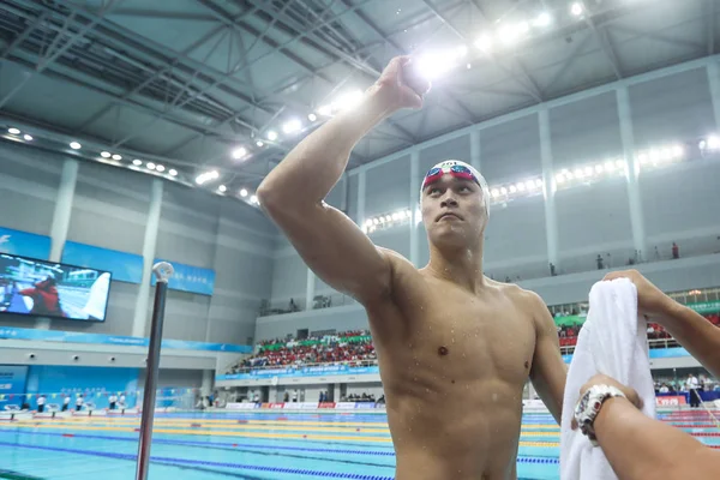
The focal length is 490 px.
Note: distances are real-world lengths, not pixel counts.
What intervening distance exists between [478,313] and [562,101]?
2468cm

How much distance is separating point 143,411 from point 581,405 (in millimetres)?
1670

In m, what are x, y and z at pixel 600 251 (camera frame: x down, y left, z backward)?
(0.50, -10.49, -21.39)

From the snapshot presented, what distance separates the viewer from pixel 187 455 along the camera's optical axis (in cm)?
813

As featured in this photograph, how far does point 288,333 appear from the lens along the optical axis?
30.6m

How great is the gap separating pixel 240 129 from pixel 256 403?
46.0 ft

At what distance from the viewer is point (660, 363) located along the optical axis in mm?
16656

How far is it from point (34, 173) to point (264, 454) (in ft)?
71.1

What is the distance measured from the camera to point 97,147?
22750 millimetres

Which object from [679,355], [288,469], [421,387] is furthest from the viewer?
[679,355]

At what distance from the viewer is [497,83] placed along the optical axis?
75.2ft

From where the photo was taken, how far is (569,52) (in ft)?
68.4

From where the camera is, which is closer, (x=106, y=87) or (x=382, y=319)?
(x=382, y=319)

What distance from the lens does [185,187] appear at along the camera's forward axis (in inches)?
1168

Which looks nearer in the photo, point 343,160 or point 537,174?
point 343,160

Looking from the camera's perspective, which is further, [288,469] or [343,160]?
[288,469]

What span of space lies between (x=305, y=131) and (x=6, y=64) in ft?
38.9

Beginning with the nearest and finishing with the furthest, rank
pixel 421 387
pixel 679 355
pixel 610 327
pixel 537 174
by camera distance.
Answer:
1. pixel 610 327
2. pixel 421 387
3. pixel 679 355
4. pixel 537 174

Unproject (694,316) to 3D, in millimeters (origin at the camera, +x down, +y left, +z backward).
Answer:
(198, -868, -1273)

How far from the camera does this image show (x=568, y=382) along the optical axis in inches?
49.4

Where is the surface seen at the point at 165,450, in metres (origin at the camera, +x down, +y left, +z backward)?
(3.74, 3.46, -8.71)

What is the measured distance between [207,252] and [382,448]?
24076 mm

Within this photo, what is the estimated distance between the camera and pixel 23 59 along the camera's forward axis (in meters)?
19.1
